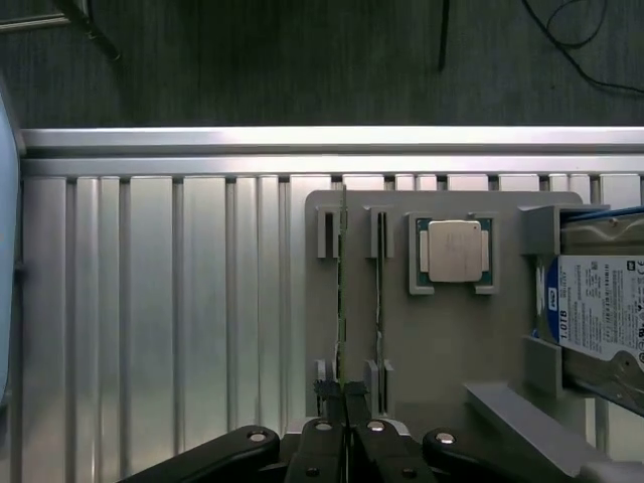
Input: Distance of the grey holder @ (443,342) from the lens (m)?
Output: 0.288
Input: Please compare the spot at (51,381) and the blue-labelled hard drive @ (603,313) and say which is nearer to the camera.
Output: blue-labelled hard drive @ (603,313)
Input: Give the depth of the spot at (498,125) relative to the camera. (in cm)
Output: 116.0
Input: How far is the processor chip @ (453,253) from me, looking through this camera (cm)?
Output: 27.7
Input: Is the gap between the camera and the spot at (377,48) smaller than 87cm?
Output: No.
